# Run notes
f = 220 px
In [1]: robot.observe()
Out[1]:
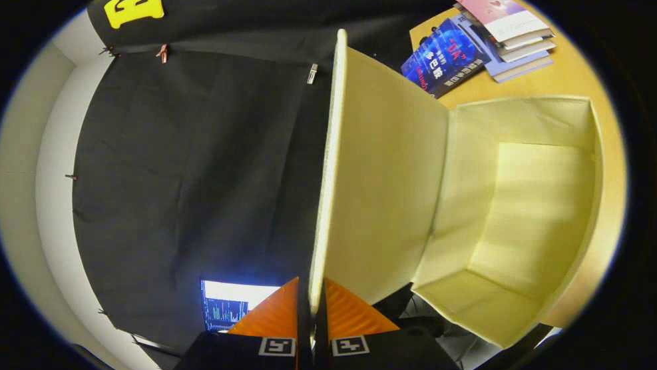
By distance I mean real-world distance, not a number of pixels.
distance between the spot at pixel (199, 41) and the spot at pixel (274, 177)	76.7 centimeters
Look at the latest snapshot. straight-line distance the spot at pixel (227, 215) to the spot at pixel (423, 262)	71.9 centimeters
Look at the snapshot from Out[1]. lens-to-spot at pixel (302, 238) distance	84.5 centimeters
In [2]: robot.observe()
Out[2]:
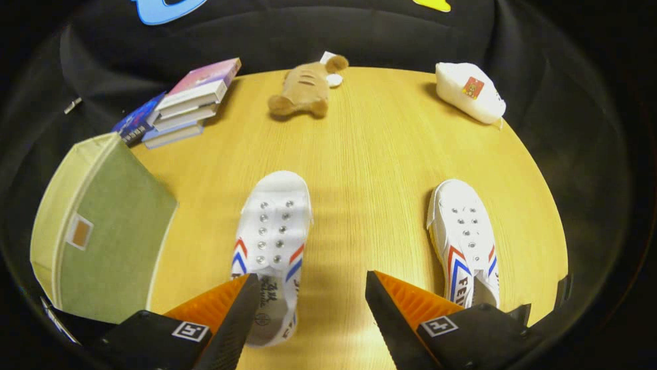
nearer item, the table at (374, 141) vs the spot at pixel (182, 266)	the spot at pixel (182, 266)
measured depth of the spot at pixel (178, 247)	25.6 centimeters
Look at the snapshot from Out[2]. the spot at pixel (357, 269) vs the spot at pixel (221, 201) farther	the spot at pixel (221, 201)
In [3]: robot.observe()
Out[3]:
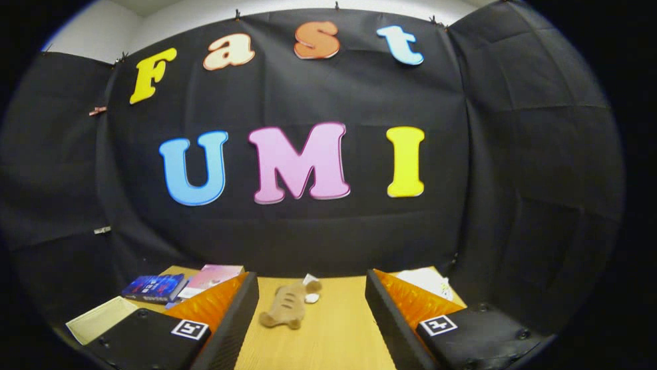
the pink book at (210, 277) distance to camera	57.4 centimeters
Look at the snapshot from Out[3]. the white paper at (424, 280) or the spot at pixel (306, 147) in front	the white paper at (424, 280)
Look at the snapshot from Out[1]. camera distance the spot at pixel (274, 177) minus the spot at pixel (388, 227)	62.0 centimeters
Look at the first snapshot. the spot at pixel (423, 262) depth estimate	24.3 centimeters
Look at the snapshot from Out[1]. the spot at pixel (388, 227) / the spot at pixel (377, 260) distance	3.6 centimeters
